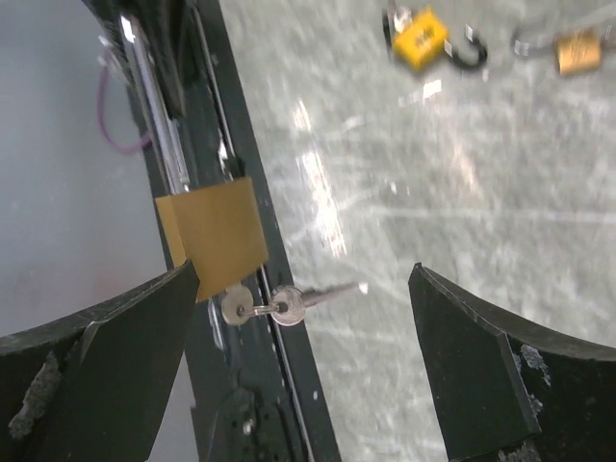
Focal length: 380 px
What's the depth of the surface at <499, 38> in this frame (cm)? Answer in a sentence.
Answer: That's 37.4 centimetres.
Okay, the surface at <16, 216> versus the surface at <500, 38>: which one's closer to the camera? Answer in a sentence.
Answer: The surface at <500, 38> is in front.
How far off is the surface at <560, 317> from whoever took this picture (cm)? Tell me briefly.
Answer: Estimated at 32.5 centimetres.
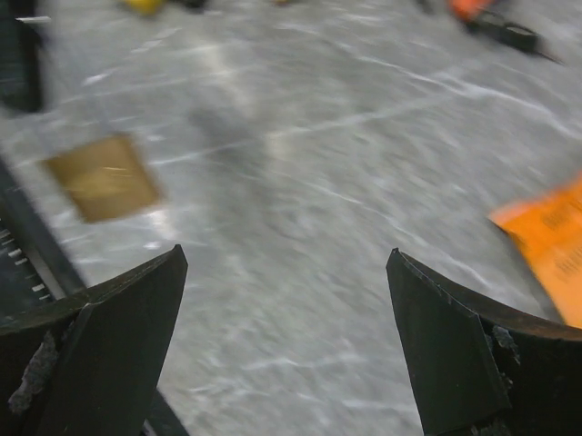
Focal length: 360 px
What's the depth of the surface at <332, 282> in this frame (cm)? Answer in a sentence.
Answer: That's 35.2 centimetres.
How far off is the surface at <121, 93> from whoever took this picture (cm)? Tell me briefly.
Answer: Estimated at 35.9 centimetres.
